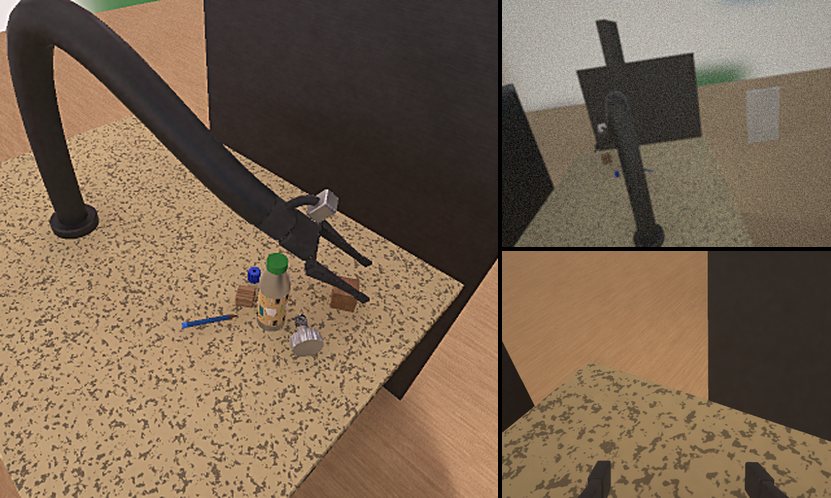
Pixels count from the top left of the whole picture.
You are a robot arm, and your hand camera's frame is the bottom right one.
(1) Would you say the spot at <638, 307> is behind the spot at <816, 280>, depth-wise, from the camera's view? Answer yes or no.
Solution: yes
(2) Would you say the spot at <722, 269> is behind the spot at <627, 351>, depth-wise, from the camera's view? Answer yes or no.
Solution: no
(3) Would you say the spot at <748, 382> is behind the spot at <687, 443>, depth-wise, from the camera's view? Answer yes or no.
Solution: yes
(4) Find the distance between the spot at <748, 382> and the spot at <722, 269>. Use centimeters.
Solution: 24.9 centimeters
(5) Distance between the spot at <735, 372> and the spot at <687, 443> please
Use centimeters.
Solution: 45.2 centimeters
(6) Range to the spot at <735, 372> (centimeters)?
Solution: 65.7 centimeters
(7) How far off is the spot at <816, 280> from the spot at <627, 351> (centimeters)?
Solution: 132.7 centimeters
